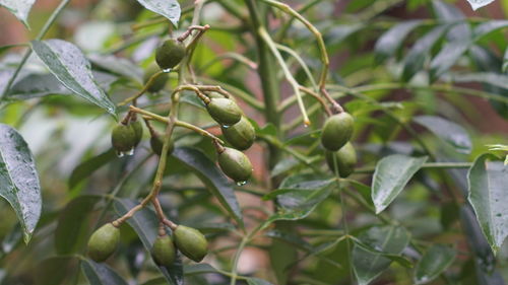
Estimate the fruit cluster at (225, 157)'s real width, not how big it looks in the image. (in millimetres) No need to be exact.
101 millimetres.
For a 50 millimetres opening, is the green fruit at (337, 131) narrow enough?
Yes.
Actual length of the unripe green fruit at (104, 242), please. (in millimetres) No need to be exact.
28 millimetres.
